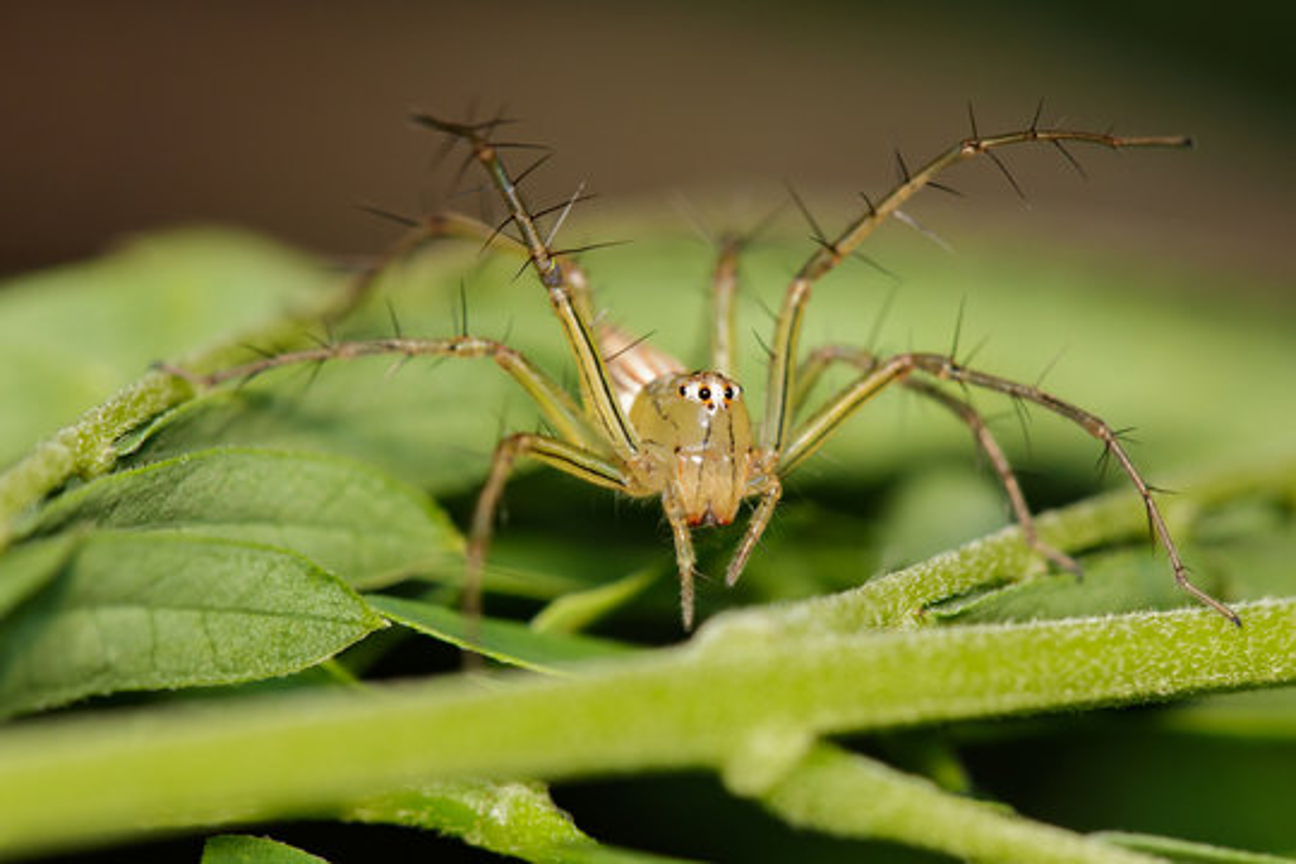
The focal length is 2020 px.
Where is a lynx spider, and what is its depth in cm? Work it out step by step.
Pixel: (711, 406)
Edge pixels: (178, 370), (1114, 435)
Size in pixels = √((1114 − 178)² + (435 − 370)²) = 938 px
Real size ≈ 2.0 cm
Depth = focal length × real size / size in pixels = 2020 × 2.0 / 938 = 4.3 cm
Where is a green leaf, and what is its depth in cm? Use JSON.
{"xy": [274, 512], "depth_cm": 3.5}
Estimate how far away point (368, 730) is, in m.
0.028
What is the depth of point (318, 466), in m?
0.035
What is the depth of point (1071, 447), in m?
0.050
